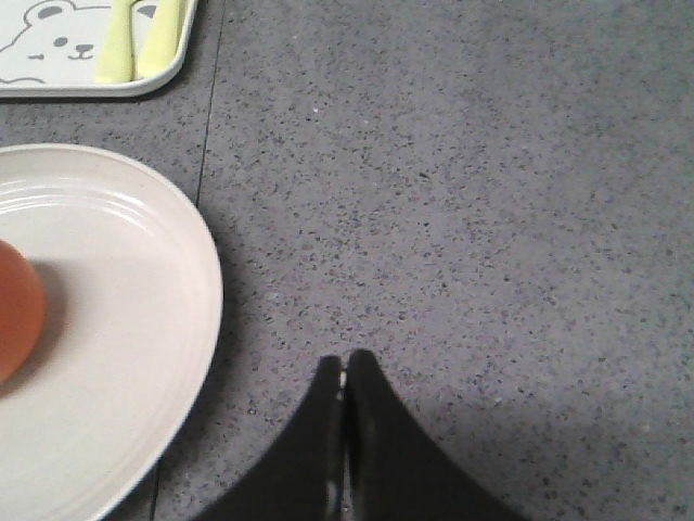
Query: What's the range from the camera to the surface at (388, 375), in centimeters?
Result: 23.4 cm
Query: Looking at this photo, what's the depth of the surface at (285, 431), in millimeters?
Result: 83 mm
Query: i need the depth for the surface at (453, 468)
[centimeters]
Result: 7.2 cm
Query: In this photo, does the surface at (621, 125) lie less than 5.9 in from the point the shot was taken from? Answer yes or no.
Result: No
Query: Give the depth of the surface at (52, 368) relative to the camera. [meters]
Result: 0.237 m
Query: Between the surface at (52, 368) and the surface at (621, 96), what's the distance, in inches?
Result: 13.8 in
